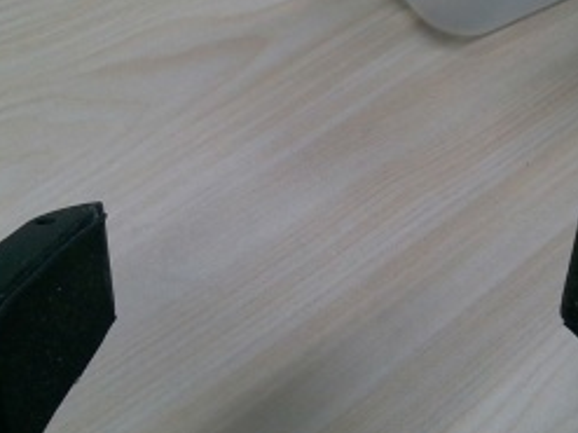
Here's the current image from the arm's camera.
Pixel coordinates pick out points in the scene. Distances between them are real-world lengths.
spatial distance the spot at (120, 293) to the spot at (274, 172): 0.066 m
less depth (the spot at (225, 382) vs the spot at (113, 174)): The spot at (225, 382)
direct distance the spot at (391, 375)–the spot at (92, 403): 0.088 m
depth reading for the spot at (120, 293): 0.159 m
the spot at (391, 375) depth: 0.155 m
